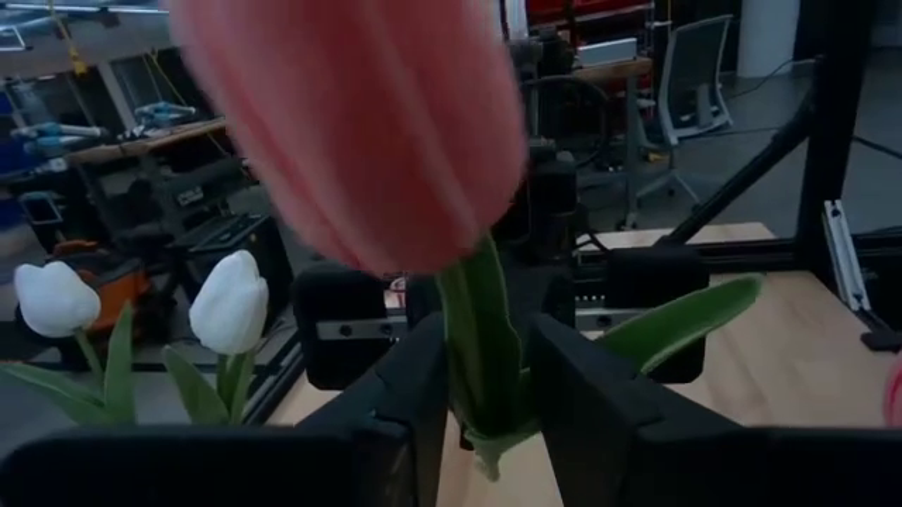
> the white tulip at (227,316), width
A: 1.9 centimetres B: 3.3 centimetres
B: 3.3 centimetres
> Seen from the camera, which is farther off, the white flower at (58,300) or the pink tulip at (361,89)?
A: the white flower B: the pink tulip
A: the white flower
